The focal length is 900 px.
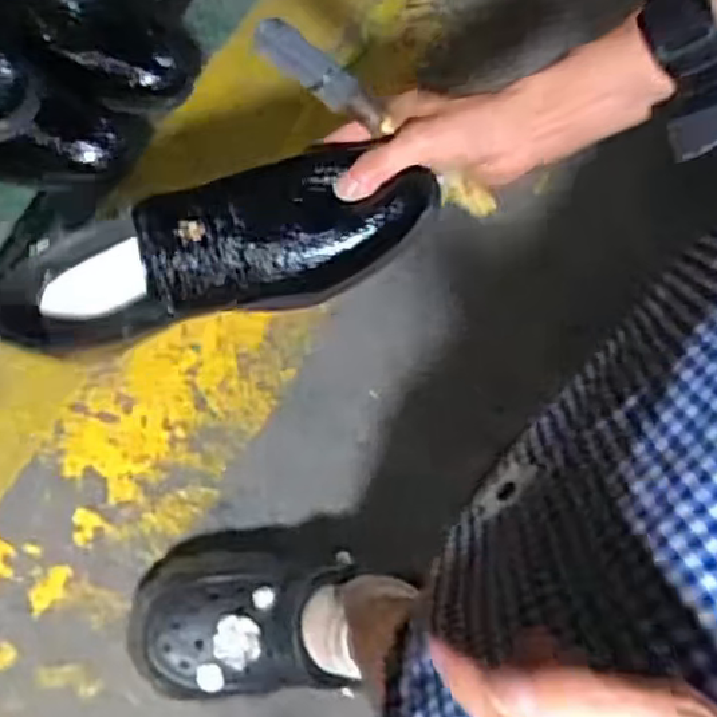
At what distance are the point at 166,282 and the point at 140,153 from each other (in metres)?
0.416

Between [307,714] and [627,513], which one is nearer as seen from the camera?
[627,513]

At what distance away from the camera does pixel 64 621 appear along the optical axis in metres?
0.750

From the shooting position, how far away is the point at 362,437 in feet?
2.713

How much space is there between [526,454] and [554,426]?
0.023 metres

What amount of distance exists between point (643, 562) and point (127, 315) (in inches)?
13.88

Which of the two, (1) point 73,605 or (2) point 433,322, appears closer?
(1) point 73,605

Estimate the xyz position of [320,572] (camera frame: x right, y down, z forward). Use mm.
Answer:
(-33, 158, 708)

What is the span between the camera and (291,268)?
21.34 inches

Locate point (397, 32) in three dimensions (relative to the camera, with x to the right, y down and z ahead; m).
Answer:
(0.040, -0.357, 0.958)

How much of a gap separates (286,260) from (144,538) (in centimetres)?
35.1

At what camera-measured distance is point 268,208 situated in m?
0.536

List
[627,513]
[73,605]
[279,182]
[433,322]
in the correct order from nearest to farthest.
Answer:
1. [627,513]
2. [279,182]
3. [73,605]
4. [433,322]

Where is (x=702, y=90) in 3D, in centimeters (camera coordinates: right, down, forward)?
(17.3, -14.0, 47.6)

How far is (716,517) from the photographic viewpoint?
1.191 ft

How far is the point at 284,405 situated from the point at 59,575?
24.4 cm

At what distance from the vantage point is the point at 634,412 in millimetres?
437

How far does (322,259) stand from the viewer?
0.543 metres

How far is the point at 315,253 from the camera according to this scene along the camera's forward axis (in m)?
0.540

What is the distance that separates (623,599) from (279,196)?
0.295 m

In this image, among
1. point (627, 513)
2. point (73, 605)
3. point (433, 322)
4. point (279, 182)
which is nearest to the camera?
point (627, 513)

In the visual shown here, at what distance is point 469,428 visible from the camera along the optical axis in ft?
3.084
